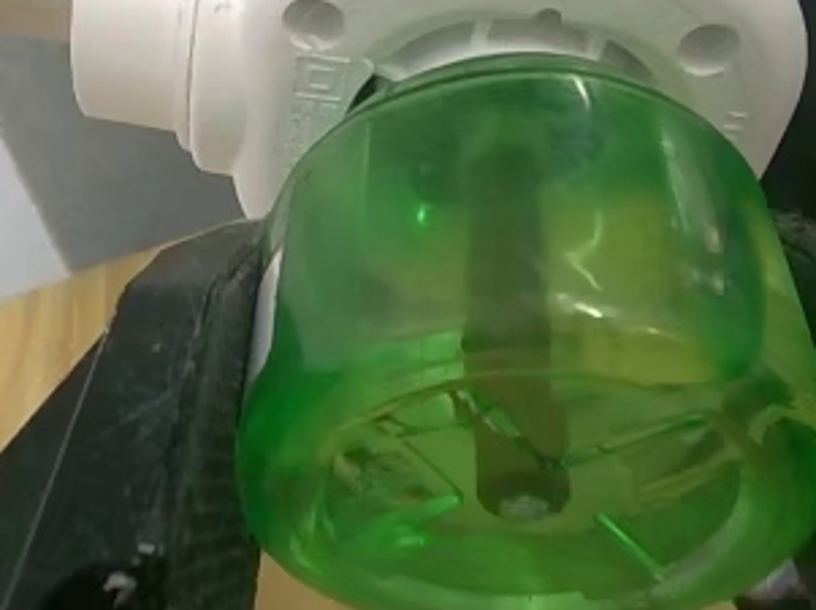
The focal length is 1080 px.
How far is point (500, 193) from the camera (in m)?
0.075
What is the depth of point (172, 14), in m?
0.105
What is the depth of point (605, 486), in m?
0.075
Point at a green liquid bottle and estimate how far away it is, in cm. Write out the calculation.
Location: (538, 410)
Edges: (256, 347), (811, 347)
Size in the image = 811 - 256 = 555 px
Physical size ~ 3.9 cm
Depth = focal length * physical size / size in the image = 1080 * 3.9 / 555 = 7.6 cm
